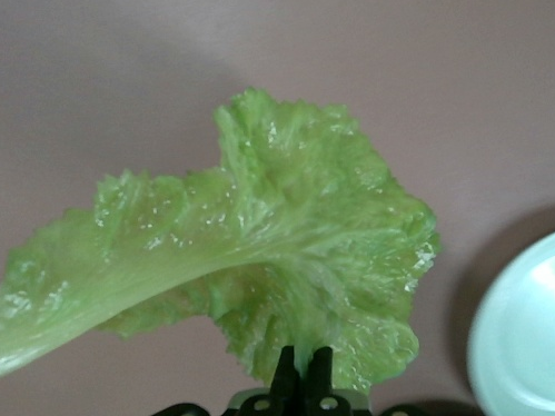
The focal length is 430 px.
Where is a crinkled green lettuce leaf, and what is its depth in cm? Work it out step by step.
Position in the image: (296, 243)
Edges: (33, 236), (437, 242)
Span in the image = sqrt((437 - 33)**2 + (242 - 236)**2) = 404 px
Real span ~ 13.9 cm
Depth = focal length * real span / span in the image = 430 * 13.9 / 404 = 14.8 cm
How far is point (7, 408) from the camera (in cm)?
35.3
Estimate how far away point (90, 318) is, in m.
0.124
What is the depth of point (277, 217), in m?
0.145
